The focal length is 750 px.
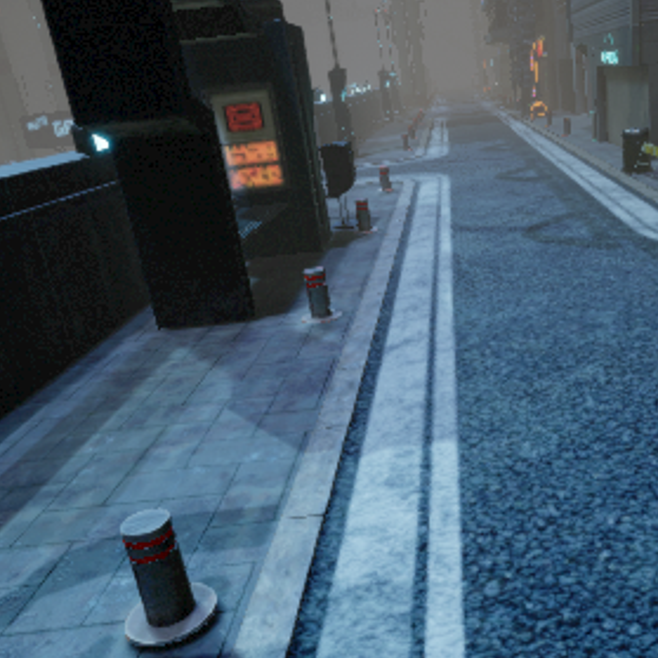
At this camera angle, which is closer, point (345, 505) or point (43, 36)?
point (345, 505)

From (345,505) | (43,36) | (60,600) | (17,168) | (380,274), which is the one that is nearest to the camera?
(60,600)

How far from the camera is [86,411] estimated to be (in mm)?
7258

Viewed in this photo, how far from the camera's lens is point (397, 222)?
13.9 meters

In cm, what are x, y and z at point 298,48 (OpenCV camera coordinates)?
(-38, -440, 1218)

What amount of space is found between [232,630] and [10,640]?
119cm

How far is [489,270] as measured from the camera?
32.0 ft

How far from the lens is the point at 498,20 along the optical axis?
41.7m

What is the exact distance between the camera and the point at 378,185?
19.5m

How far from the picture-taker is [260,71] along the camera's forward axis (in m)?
11.6

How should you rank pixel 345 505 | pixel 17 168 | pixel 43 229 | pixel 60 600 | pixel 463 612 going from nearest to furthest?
pixel 463 612 → pixel 60 600 → pixel 345 505 → pixel 43 229 → pixel 17 168

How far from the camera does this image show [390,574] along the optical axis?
405 centimetres

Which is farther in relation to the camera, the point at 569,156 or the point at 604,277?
the point at 569,156

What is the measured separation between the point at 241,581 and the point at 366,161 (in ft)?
74.5

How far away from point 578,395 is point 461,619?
2643 millimetres

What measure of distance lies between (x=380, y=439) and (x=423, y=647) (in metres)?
2.26

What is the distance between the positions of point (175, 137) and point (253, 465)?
4360mm

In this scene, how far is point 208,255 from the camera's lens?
8.95m

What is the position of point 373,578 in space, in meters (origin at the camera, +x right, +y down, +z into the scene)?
(0.26, 1.34, 4.04)

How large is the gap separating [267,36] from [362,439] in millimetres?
7659

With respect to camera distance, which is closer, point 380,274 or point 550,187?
point 380,274

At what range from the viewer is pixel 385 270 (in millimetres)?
10548

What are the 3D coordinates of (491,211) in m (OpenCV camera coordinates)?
(3.09, -2.20, 13.80)
